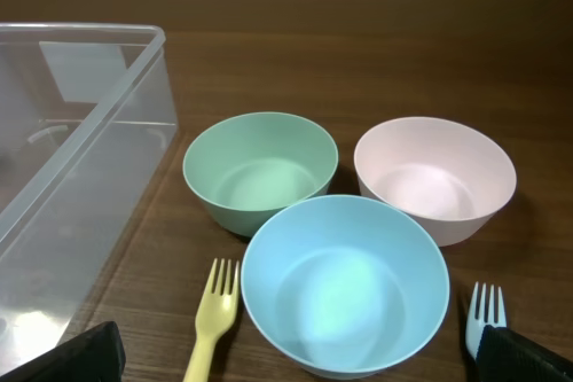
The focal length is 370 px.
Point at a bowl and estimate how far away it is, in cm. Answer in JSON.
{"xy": [345, 275], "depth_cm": 26.4}
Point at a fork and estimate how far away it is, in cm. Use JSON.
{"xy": [216, 313], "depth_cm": 23.9}
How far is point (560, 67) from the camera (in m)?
0.490
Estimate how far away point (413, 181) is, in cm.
33.2
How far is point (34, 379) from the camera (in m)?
0.064
